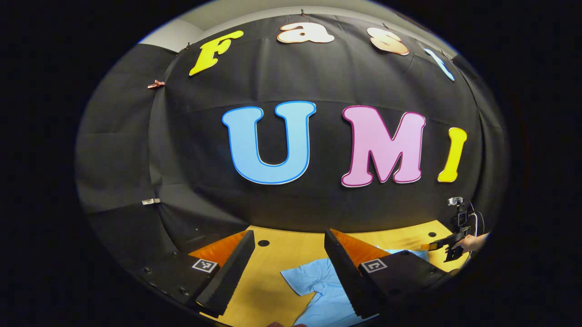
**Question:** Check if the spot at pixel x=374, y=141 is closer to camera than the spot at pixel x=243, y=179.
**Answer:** Yes.

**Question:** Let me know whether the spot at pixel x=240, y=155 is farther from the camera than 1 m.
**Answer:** No.

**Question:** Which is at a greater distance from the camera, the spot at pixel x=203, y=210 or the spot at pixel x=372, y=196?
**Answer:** spot at pixel x=203, y=210

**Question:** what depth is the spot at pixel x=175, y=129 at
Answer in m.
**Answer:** 0.554

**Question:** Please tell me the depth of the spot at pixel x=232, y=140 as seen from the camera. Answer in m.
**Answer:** 0.513

